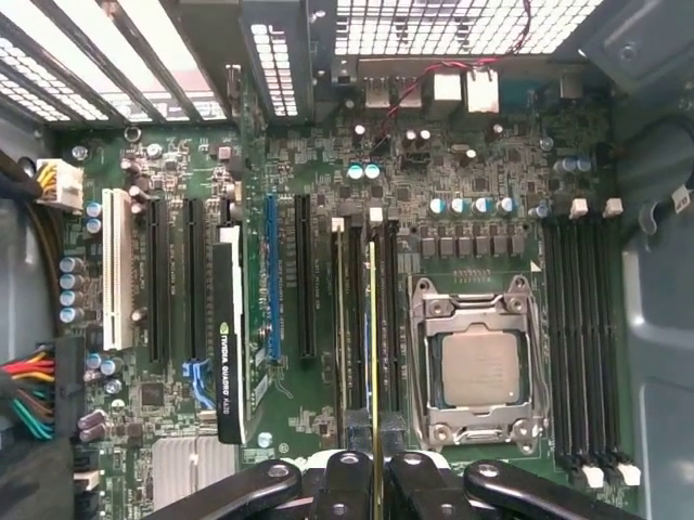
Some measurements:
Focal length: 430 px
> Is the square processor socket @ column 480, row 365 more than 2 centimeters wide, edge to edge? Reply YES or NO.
YES.
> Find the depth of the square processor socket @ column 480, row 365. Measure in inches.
9.4 inches.
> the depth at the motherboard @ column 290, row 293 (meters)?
It's roughly 0.243 meters from the lens.
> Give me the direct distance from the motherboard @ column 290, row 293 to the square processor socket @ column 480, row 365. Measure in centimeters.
Somewhere around 11.4 centimeters.
